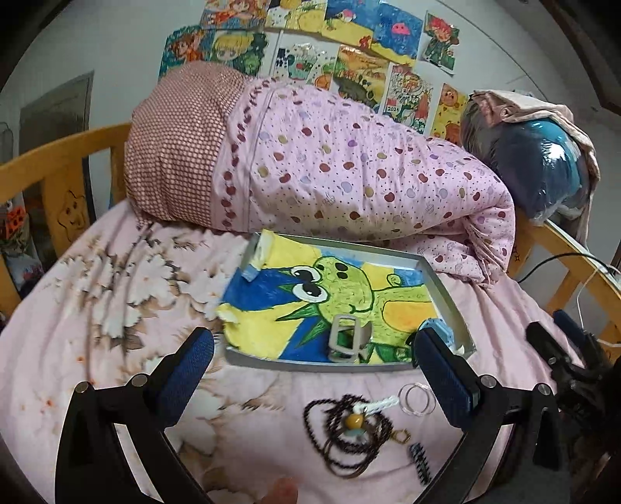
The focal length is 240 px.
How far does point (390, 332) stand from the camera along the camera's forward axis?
0.329 metres

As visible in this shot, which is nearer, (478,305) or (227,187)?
(227,187)

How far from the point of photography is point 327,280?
402 millimetres

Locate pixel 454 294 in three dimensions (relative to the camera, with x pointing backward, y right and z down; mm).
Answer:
(-433, 300, 68)

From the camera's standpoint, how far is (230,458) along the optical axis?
0.151 m

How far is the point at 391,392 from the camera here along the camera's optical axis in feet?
0.810

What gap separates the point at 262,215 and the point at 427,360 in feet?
1.229

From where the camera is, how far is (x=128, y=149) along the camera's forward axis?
340 mm

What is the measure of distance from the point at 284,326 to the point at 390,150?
0.375 m

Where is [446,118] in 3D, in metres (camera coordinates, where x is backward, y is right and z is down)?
(-0.991, 0.750, -0.793)

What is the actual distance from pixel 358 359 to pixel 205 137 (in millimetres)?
434

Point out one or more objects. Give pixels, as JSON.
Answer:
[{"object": "grey clip", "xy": [346, 343]}]

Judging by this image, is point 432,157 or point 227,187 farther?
point 432,157

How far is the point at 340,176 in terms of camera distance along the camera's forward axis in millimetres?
391

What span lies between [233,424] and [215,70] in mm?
674

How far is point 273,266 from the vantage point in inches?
15.85

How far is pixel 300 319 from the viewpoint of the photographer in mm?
321

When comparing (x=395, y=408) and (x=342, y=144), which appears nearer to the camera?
(x=395, y=408)
